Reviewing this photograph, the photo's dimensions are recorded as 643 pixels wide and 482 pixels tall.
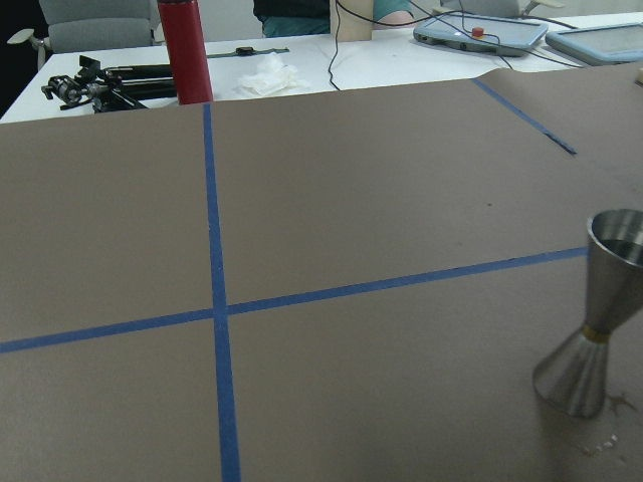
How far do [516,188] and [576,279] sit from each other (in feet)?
0.443

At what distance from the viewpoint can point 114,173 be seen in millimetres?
511

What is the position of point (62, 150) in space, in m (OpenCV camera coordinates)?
(-0.309, -0.111, 0.555)

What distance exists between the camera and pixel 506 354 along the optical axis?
312 mm

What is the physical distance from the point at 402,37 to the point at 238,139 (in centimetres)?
88.1

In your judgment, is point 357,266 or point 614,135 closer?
point 357,266

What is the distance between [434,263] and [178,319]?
0.675ft

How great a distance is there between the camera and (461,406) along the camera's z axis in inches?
11.14

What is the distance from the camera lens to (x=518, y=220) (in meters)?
0.429

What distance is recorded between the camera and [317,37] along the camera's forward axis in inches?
50.00

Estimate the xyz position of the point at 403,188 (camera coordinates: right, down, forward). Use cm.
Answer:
(8.3, -5.6, 47.6)

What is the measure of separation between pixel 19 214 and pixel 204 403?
0.994 ft

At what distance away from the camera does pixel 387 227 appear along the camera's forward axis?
42.5 centimetres

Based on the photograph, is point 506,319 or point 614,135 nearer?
point 506,319

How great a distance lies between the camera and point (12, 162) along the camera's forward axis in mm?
535

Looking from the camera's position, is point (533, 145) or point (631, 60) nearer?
point (533, 145)

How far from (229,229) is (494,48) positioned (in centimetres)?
95.7

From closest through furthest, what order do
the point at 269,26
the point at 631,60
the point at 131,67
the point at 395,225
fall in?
the point at 395,225 → the point at 131,67 → the point at 631,60 → the point at 269,26

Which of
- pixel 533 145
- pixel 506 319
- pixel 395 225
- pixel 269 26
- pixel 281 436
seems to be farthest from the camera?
pixel 269 26

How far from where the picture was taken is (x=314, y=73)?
104.9cm

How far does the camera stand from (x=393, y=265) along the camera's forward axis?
1.256 feet

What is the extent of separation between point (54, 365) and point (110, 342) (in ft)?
0.118

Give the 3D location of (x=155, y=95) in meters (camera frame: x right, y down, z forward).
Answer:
(-0.306, -0.271, 0.855)
